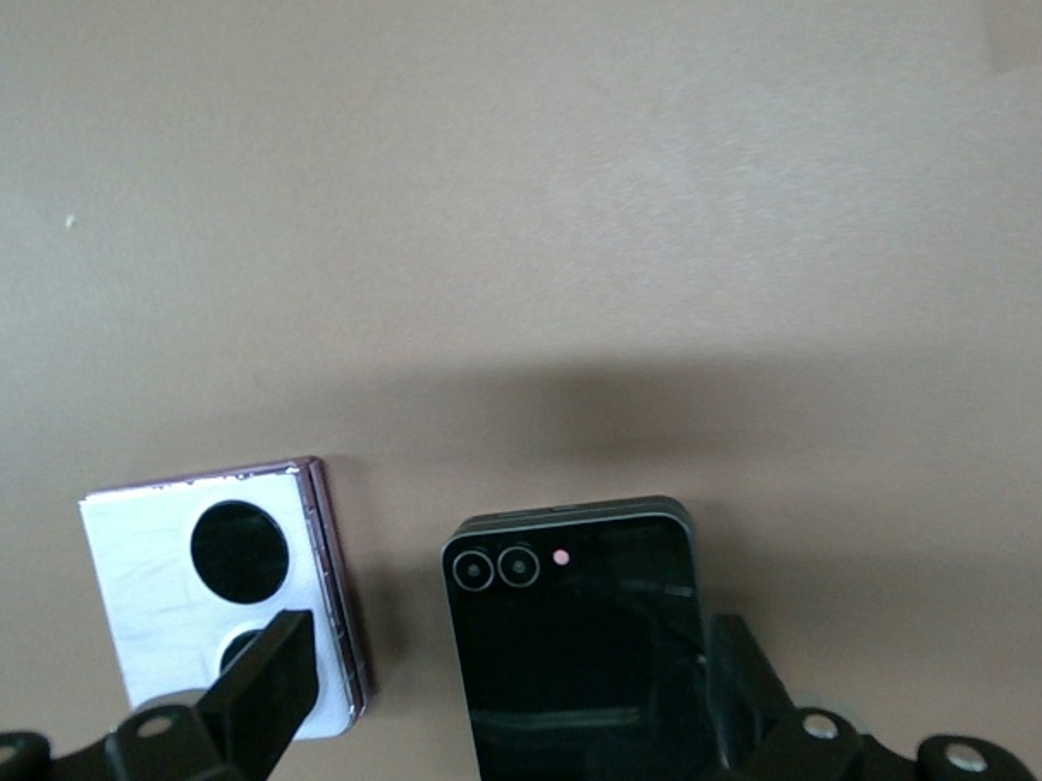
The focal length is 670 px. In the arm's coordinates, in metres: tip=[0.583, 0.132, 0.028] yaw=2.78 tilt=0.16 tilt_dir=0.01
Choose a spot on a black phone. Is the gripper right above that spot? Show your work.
Black phone: pixel (575, 599)
Going straight down, the gripper lands at: (531, 584)
Offset right in the picture ≈ 0.011 m
Offset up in the picture ≈ -0.004 m
Picture right, in the arm's axes = (cos(yaw), sin(yaw)) = (cos(2.78), sin(2.78)) = (-0.935, 0.354)
Picture up, in the arm's axes = (-sin(yaw), cos(yaw)) = (-0.354, -0.935)
Move = offset right × picture right + offset up × picture up = 0.011 × (-0.935, 0.354) + (-0.004) × (-0.354, -0.935) = (-0.009, 0.008) m
Target = tip + move = (0.583, 0.132) + (-0.009, 0.008) = (0.574, 0.140) m
Length of the move = √((-0.009)² + 0.008²) = 0.012 m
Lined up (within 0.02 m)? 0.012 < 0.02, so yes
